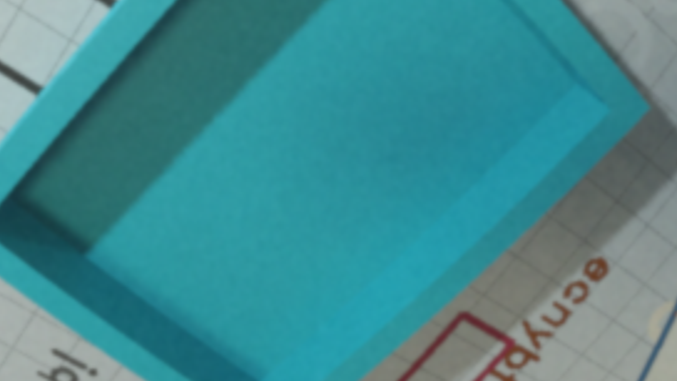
checking depth order, the spot at [633, 305] or the spot at [337, 118] nearer the camera?
the spot at [337, 118]

What is the depth value of the tray seen at [297, 125] (centimeters)?
18.8 centimeters

If I'm looking through this camera, how far away is the spot at [212, 3] (centimeters)?
17.3 centimeters

